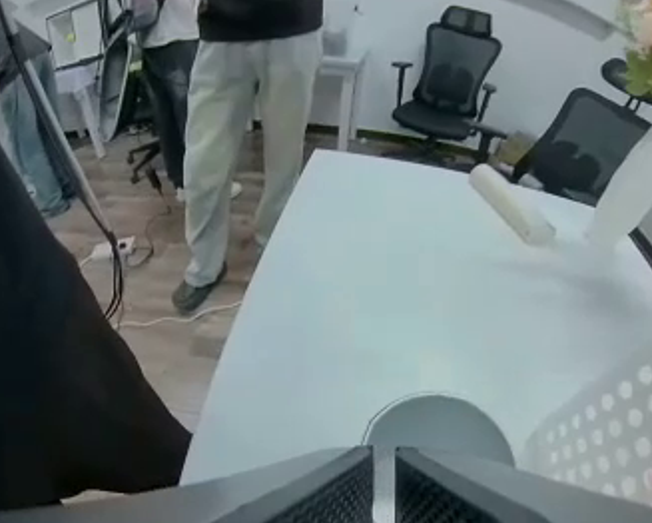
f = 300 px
Please tell me whether pixel 635,132 or pixel 553,200 is farther from the camera.
=> pixel 635,132
What's the distance between pixel 643,200 and pixel 501,100? Round it.
=> 231 cm
Is the separation between pixel 501,412 and the camera under 30 cm? Write 1 for yes and 0 for no.
=> 1
Let me know the depth of pixel 643,200. Round it.
=> 29 cm
Check whether the distance from the camera to pixel 345,160 is below 40 cm. Write 1 for yes and 0 for no.
=> 0
I need the actual distance from pixel 647,386 to pixel 345,160, not the on-screen one. Round it.
=> 48 cm
Which of these is closer to the viewer: pixel 647,386 or pixel 501,100?
=> pixel 647,386
